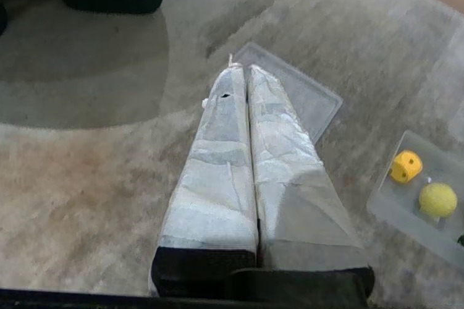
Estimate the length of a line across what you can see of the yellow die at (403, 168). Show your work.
True size ≈ 7.0 cm
Edge pixels: (393, 179), (417, 155)
Size in the image = √((417 - 393)² + (179 - 155)²) = 34 px
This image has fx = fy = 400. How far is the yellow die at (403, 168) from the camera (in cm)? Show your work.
Depth = focal length × true size / size in the image = 400 × 7.0 / 34 = 82.4 cm
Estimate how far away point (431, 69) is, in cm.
105.9
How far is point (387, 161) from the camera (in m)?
0.873
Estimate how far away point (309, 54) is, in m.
1.030
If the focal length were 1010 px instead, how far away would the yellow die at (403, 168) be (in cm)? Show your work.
Depth = focal length × true size / size in the image = 1010 × 7.0 / 34 = 207.9 cm
